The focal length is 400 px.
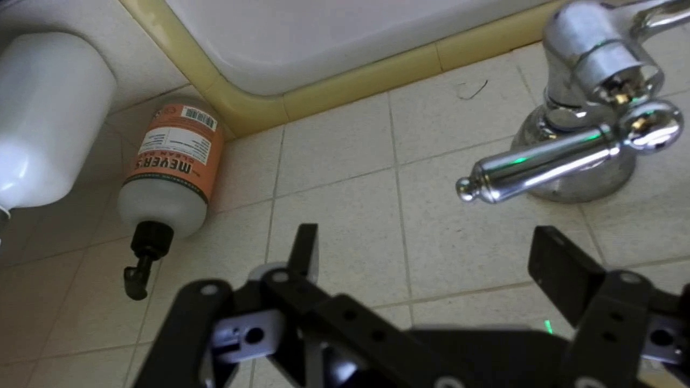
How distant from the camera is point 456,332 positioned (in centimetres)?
9.6

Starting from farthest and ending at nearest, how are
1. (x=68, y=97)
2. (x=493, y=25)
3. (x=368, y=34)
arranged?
1. (x=368, y=34)
2. (x=493, y=25)
3. (x=68, y=97)

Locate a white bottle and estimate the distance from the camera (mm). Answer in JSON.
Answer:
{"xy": [51, 118], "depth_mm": 272}

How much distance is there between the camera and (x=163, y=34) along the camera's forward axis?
0.324 m

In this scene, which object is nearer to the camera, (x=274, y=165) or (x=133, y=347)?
(x=133, y=347)

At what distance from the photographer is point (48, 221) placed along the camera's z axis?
45.7cm

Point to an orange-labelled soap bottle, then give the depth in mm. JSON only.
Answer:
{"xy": [167, 156], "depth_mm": 318}

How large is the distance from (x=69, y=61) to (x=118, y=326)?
21.2 centimetres

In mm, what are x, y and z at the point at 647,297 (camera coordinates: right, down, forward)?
(80, 27, 106)

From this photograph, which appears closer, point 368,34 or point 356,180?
point 356,180

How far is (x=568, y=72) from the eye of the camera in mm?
182

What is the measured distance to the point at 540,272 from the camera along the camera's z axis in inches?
5.97

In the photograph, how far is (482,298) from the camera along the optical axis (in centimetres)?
22.9

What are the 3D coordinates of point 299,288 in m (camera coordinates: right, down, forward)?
(-0.013, 0.026, 0.110)

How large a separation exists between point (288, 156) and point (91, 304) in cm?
21.8

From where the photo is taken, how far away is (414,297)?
245mm

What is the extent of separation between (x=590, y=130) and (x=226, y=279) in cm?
26.2

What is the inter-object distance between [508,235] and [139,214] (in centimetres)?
26.7

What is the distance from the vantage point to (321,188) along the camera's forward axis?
0.326 metres
